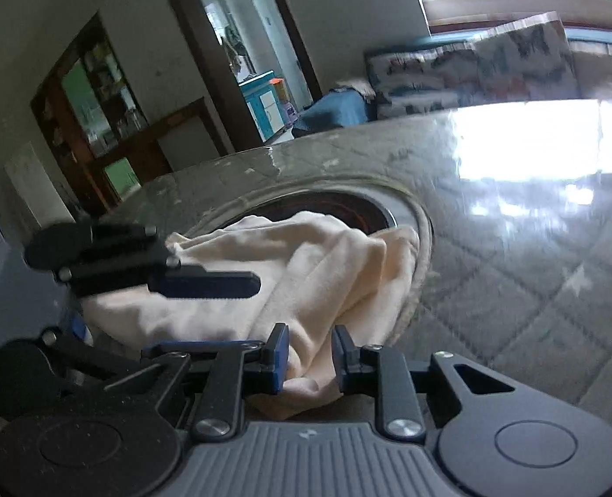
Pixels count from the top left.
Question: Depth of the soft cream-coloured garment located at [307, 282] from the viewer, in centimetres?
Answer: The soft cream-coloured garment located at [307, 282] appears at a camera distance of 22.0 centimetres.

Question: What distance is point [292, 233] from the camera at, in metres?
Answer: The z-distance from the camera to point [292, 233] is 0.276 metres.

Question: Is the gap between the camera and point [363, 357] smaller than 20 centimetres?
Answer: Yes

